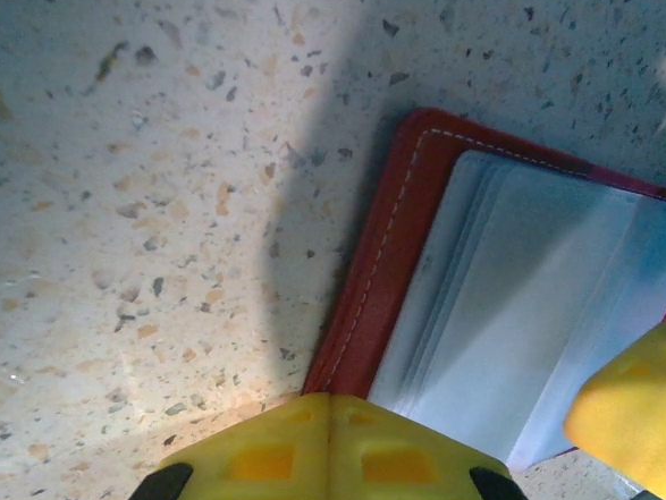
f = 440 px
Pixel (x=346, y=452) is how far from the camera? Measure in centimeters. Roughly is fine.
7
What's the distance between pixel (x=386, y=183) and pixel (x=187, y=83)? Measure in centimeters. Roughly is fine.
3
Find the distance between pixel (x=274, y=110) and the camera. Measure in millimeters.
64
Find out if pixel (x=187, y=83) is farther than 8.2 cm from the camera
no
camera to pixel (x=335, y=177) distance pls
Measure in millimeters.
74
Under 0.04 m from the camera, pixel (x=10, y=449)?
no
